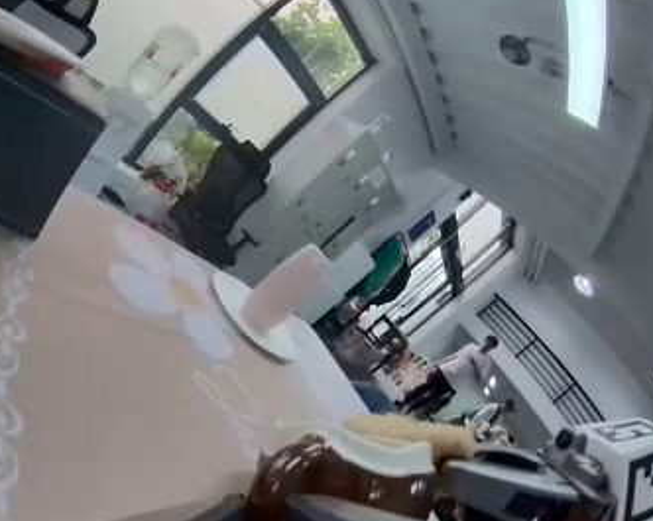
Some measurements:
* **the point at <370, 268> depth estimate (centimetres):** 326.0
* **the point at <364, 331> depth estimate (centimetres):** 354.3
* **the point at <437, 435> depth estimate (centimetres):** 18.5
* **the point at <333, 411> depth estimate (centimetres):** 36.8
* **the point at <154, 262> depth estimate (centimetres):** 28.1
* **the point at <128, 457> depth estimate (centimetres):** 9.7
